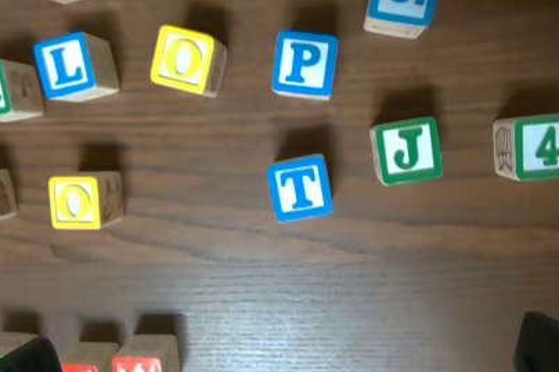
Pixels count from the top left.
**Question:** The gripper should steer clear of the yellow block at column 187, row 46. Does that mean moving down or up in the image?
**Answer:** down

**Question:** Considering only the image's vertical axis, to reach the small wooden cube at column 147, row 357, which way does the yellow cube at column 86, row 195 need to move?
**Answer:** down

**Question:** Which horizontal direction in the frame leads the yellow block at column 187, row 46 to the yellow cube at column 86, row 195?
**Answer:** left

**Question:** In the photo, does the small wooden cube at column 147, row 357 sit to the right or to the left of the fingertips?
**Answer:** left

